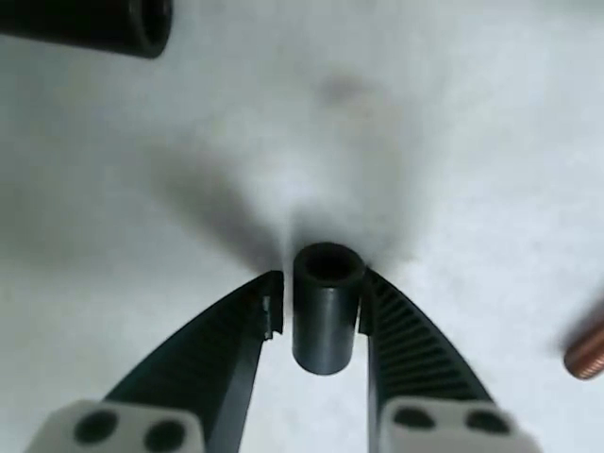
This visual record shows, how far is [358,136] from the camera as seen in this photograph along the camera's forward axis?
0.119 metres

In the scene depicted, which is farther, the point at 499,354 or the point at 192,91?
the point at 499,354

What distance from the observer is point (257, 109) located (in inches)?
4.61

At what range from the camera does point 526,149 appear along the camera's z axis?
0.116 m

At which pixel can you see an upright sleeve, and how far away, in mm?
[327,322], 128 mm

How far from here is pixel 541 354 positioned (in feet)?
0.539

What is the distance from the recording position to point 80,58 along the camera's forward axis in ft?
0.373

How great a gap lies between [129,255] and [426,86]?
4.51 inches

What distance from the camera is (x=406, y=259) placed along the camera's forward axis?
5.63 inches

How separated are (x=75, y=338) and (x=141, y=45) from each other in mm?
139

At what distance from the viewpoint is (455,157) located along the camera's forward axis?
12.0 centimetres

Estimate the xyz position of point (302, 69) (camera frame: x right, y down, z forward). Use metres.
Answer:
(-0.002, -0.040, 0.109)

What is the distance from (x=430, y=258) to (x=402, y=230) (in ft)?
0.050

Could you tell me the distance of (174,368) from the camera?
93mm

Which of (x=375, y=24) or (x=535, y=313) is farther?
(x=535, y=313)

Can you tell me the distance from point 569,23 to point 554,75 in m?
0.012

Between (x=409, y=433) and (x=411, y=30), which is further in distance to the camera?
(x=411, y=30)

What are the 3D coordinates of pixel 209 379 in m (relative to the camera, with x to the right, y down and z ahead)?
(-0.021, 0.032, 0.090)
